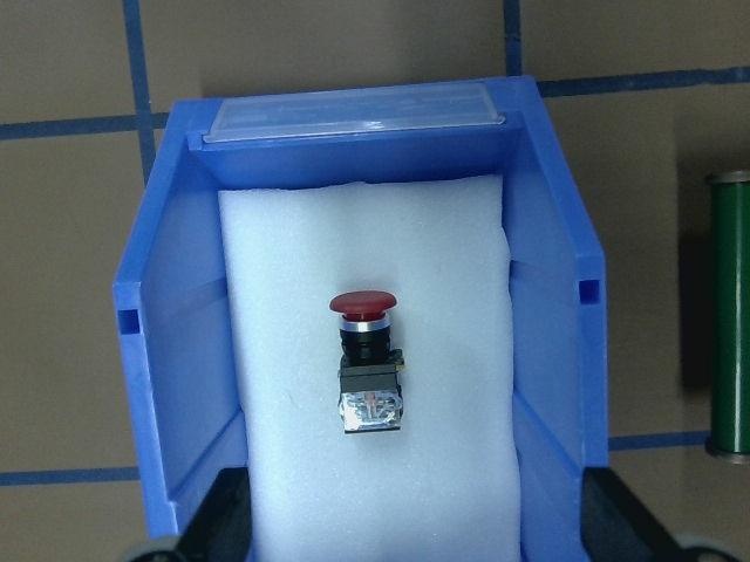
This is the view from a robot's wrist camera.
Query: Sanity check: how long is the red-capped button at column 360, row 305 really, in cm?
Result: I make the red-capped button at column 360, row 305 about 3.6 centimetres.
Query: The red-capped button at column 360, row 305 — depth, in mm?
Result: It's about 297 millimetres away.
